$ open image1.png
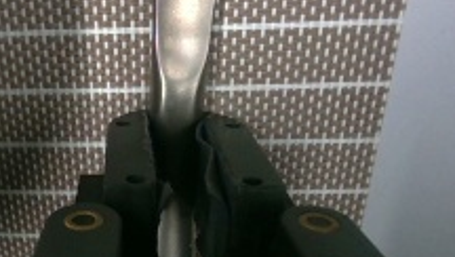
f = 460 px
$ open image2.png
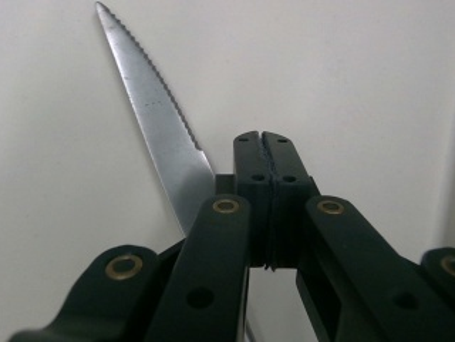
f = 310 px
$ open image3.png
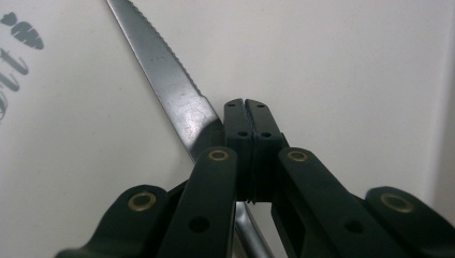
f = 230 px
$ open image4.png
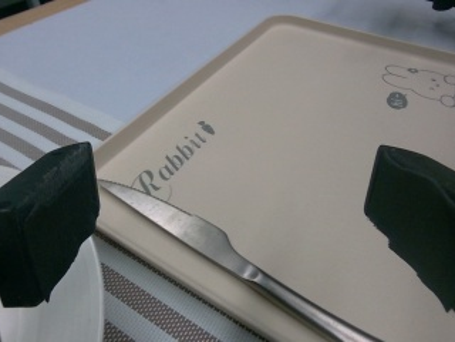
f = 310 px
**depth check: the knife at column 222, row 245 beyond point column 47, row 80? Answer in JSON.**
{"result": false}

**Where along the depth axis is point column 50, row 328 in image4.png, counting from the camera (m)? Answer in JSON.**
{"result_m": 0.127}

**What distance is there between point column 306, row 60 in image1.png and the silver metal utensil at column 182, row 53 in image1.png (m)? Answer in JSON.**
{"result_m": 0.027}

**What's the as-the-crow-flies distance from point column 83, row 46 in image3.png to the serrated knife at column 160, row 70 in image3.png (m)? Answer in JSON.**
{"result_m": 0.035}

